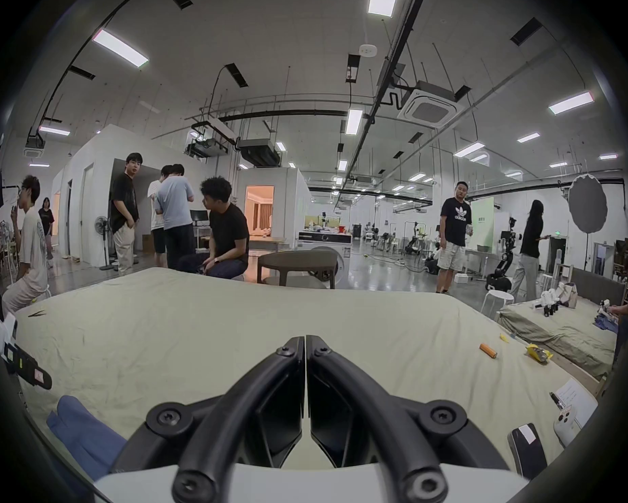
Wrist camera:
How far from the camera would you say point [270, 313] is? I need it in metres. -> approximately 0.693 metres
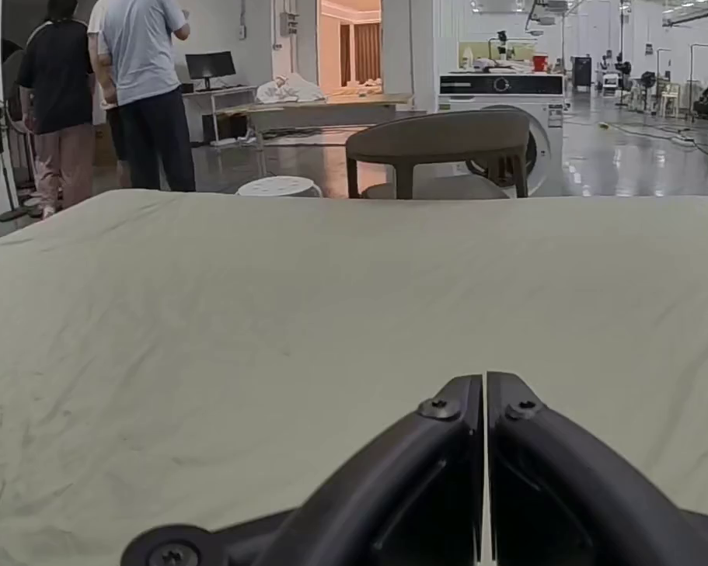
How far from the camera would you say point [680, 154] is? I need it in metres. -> approximately 3.563 metres
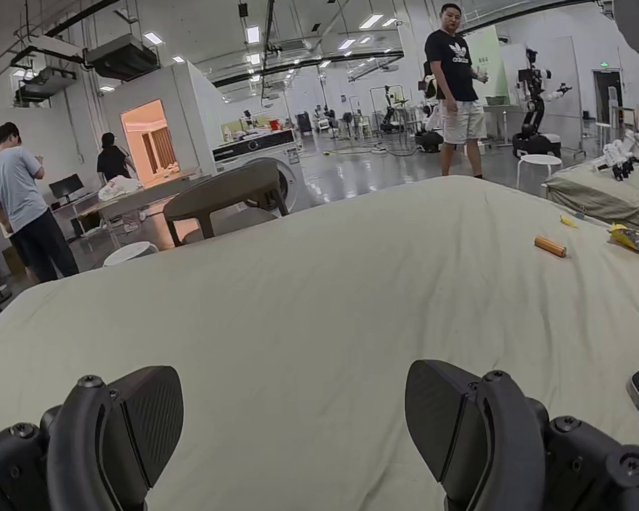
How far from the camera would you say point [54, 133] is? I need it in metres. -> approximately 3.980 metres
